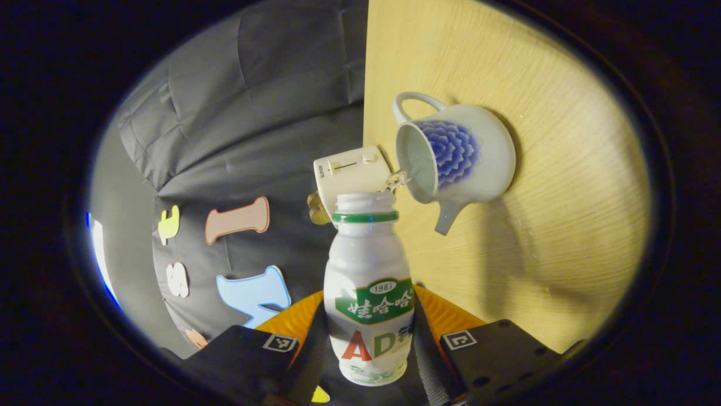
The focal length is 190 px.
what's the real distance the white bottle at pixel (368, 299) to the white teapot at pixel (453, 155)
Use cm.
approx 10.0 centimeters
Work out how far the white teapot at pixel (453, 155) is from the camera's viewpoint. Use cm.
Around 9.3 centimeters.
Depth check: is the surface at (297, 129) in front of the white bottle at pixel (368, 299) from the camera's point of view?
No
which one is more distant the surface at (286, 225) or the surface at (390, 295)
The surface at (286, 225), I'd say.
